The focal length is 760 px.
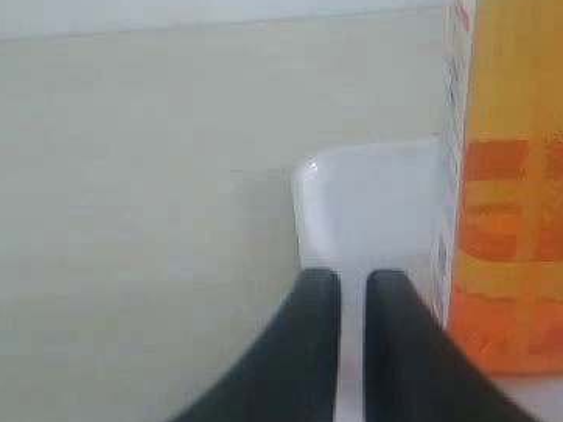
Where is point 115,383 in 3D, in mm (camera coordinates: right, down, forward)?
(-72, 75, 357)

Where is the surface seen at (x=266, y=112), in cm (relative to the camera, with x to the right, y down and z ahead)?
(-1.1, -6.9, 54.1)

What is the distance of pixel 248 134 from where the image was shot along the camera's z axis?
20.48 inches

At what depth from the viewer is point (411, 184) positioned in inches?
17.80

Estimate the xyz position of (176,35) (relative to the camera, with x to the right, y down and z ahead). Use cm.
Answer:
(-9.0, -15.2, 66.4)

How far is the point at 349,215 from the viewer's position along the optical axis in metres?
0.433

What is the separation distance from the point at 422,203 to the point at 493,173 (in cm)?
16.7

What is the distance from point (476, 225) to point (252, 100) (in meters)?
0.302

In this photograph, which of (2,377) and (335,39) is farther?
(335,39)

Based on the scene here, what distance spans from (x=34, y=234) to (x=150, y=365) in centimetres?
13.1

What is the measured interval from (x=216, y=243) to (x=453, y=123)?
0.180 m

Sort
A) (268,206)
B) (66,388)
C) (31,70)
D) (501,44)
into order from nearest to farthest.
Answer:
1. (501,44)
2. (66,388)
3. (268,206)
4. (31,70)

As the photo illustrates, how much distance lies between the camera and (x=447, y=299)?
31.4 centimetres

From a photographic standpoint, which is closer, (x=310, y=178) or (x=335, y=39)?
(x=310, y=178)

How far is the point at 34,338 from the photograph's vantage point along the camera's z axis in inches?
15.18

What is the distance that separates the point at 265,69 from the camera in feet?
1.963

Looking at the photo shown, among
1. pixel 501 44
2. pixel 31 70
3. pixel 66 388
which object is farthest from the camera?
pixel 31 70

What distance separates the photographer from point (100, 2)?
66.9 cm

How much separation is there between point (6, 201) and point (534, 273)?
0.322 m

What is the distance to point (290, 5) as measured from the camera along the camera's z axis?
0.678 m

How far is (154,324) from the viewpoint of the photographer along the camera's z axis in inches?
15.09

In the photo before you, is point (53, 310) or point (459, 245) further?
point (53, 310)

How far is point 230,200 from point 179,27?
0.903ft
